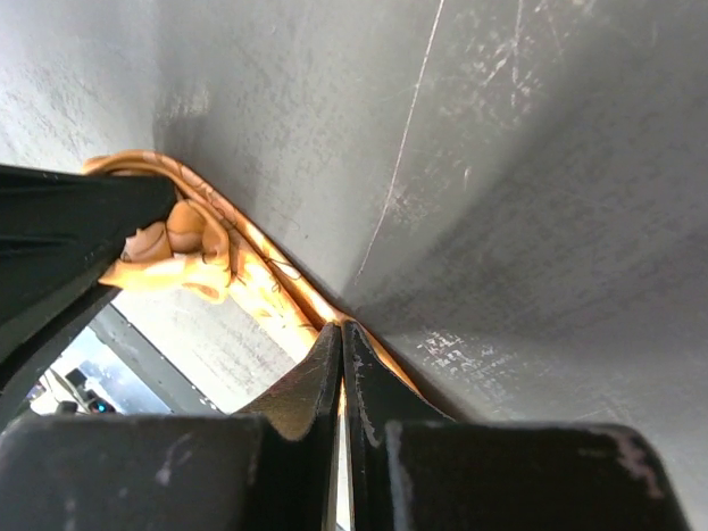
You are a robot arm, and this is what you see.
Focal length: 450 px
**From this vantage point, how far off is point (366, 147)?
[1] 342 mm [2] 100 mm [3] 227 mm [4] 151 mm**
[2] 100 mm

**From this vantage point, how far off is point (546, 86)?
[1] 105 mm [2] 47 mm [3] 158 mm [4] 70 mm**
[4] 70 mm

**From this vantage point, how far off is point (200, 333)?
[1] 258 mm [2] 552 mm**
[1] 258 mm

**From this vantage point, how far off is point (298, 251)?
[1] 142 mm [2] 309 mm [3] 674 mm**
[1] 142 mm

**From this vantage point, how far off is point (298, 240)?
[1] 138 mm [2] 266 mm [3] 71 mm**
[1] 138 mm

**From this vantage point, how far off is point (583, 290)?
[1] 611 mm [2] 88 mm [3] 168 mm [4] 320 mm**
[2] 88 mm

